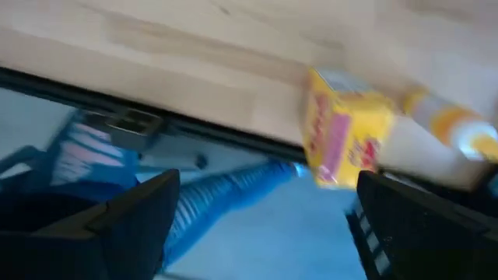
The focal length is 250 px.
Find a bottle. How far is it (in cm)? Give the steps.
Location: (455, 124)
Endpoints: (444, 143), (464, 108)
Size in the image = sqrt((464 - 444)^2 + (143 - 108)^2) = 40 px
Physical size ≈ 3.4 cm
Depth = focal length * physical size / size in the image = 250 * 3.4 / 40 = 21.2 cm
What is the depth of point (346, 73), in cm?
26.8
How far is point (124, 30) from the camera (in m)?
0.28
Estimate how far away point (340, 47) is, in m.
0.26
